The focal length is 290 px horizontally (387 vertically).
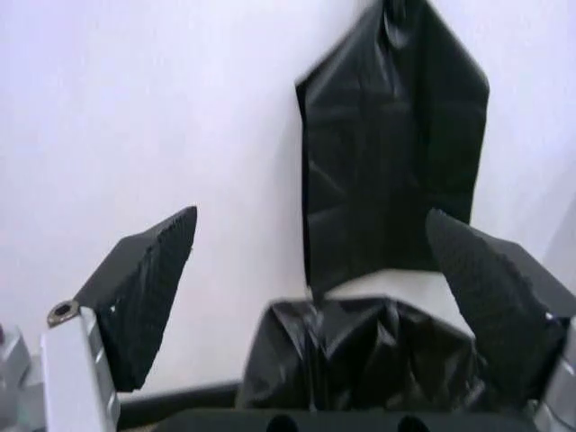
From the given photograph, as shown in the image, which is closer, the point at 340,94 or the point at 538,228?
the point at 340,94

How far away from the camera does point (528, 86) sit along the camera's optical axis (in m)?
0.514

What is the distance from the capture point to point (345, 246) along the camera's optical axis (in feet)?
1.652

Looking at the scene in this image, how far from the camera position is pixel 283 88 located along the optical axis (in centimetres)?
45.1

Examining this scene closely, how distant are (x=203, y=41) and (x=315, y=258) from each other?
0.994 feet

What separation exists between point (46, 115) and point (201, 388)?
43.1 cm

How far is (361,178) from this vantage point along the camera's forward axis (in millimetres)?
478

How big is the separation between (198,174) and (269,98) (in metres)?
0.143

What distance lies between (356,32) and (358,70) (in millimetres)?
41

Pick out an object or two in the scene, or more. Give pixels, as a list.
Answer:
- crinkled garbage bag (360, 352)

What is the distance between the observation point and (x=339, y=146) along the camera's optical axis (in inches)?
18.00

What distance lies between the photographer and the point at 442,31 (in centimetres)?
44.5

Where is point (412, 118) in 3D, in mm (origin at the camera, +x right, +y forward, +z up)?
(204, 470, 121)

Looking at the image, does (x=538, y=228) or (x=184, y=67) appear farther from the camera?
(x=538, y=228)

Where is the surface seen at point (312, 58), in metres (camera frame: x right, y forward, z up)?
(0.041, 0.448, 0.184)

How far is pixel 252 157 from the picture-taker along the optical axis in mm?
470

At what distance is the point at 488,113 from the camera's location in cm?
51.5
